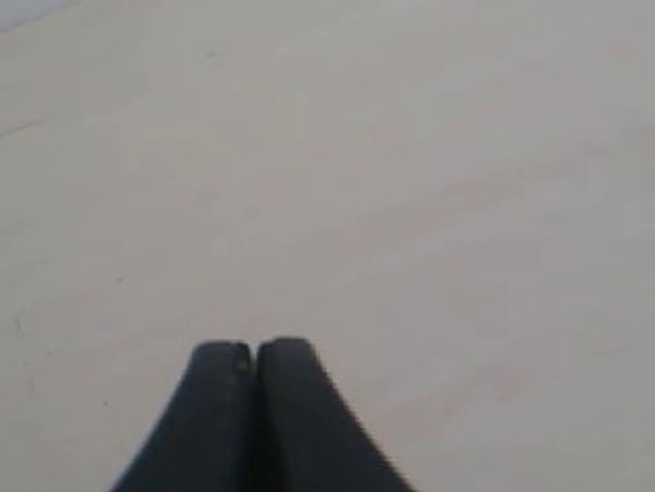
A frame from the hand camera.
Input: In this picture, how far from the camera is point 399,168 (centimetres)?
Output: 43.0 cm.
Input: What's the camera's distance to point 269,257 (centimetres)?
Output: 40.7 cm.
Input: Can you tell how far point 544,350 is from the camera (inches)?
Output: 13.4 in.
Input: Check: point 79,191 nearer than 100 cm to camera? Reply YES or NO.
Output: YES.
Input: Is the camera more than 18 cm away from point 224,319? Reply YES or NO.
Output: YES.
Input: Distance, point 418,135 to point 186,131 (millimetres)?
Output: 119 mm.
